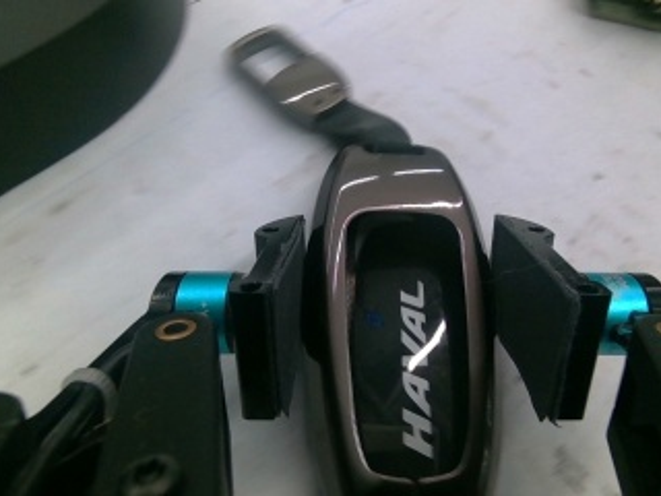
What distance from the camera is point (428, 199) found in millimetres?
93

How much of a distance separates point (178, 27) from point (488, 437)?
0.149 metres

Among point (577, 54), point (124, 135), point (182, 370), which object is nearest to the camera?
point (182, 370)

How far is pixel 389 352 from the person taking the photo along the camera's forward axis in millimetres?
84

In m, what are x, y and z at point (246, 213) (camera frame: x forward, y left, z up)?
(0.122, 0.022, 0.009)

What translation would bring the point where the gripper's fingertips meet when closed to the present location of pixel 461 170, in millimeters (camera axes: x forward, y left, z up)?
(18, -22, 30)

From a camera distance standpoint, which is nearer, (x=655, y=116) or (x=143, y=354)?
(x=143, y=354)

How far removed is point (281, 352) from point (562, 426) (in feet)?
0.231

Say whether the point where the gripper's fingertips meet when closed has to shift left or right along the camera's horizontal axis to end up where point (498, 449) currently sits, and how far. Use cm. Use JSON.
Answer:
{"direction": "right", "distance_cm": 2.0}

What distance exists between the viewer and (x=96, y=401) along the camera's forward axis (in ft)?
0.211

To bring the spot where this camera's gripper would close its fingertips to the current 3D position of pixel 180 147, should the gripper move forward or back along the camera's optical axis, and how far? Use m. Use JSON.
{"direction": "forward", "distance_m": 0.018}

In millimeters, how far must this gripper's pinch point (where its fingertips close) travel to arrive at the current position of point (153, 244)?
62

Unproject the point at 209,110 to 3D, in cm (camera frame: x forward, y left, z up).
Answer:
(13.7, 3.6, 4.1)

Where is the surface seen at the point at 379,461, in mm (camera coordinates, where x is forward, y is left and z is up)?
(77, -8, -37)

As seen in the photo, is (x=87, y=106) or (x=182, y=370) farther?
(x=87, y=106)

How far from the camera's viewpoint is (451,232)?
0.090 meters

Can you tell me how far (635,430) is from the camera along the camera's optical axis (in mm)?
61

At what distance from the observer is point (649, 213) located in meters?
0.126

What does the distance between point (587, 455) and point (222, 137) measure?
12.5cm

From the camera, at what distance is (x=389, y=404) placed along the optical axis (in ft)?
0.264

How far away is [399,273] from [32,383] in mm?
83

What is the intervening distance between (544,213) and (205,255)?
0.308 ft

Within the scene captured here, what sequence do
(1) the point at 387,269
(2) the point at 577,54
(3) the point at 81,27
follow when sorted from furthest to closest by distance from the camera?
(2) the point at 577,54
(3) the point at 81,27
(1) the point at 387,269

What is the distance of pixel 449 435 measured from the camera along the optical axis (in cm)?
7.8

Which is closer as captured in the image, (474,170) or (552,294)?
(552,294)

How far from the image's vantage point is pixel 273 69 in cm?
14.2
